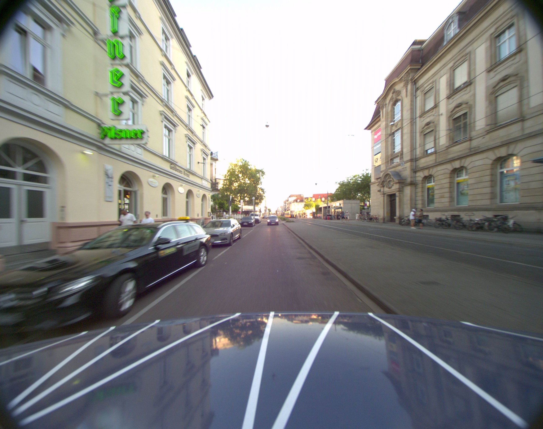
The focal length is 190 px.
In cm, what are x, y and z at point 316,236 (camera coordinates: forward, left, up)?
(1281, -296, -132)

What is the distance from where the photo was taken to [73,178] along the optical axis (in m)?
6.94

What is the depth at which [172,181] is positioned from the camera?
14.0m

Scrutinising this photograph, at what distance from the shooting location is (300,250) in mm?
9006

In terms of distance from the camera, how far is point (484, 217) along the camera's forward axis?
14.8 m

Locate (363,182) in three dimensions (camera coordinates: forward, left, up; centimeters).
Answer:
(4791, -2298, 866)

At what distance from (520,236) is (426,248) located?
330 inches

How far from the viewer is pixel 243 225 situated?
25023 millimetres

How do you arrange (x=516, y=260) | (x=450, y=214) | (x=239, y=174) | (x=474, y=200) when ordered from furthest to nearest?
(x=239, y=174), (x=450, y=214), (x=474, y=200), (x=516, y=260)

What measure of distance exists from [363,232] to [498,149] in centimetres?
1119

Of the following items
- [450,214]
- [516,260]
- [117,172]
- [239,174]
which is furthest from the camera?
[239,174]

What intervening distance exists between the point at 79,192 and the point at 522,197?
2469 centimetres

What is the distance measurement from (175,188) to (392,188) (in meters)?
25.5

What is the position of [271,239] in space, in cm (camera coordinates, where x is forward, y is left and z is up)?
(1275, 10, -154)

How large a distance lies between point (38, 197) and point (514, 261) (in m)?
15.6

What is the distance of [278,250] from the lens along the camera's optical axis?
8951 millimetres

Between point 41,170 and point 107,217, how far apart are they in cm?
262

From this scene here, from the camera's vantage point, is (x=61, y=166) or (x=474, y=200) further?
(x=474, y=200)

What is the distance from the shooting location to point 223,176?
51478 mm

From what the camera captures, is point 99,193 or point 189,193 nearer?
point 99,193

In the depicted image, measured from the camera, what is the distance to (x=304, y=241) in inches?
420

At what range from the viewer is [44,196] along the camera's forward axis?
646 cm

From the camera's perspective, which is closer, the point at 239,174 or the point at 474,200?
the point at 474,200
